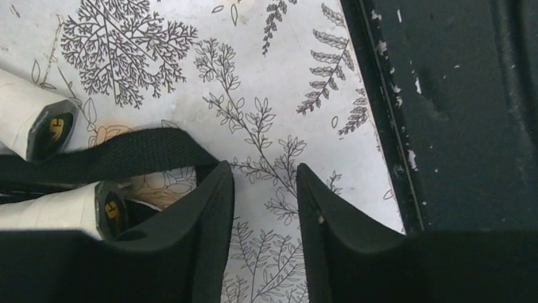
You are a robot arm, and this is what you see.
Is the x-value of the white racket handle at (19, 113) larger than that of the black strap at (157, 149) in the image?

no

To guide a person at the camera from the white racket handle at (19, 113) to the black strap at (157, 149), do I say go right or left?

right

